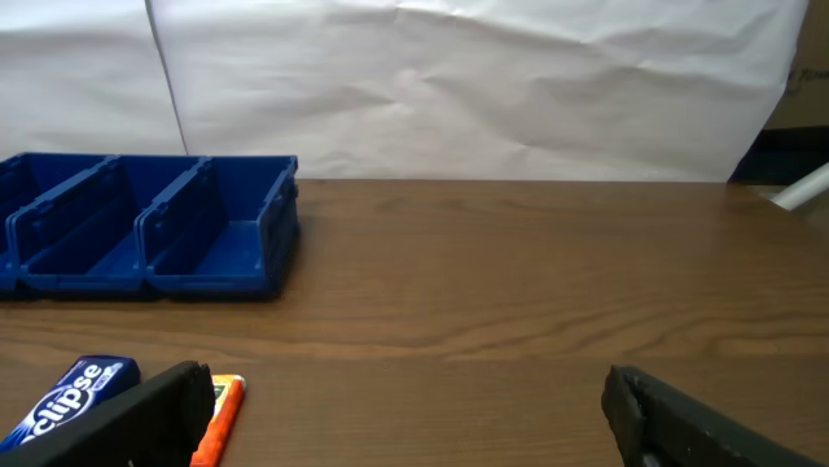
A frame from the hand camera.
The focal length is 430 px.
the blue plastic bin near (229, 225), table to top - 83 mm.
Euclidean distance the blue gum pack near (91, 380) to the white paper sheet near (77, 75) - 440 mm.
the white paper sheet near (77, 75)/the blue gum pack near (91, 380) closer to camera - The blue gum pack.
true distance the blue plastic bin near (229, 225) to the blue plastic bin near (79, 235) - 138 mm.
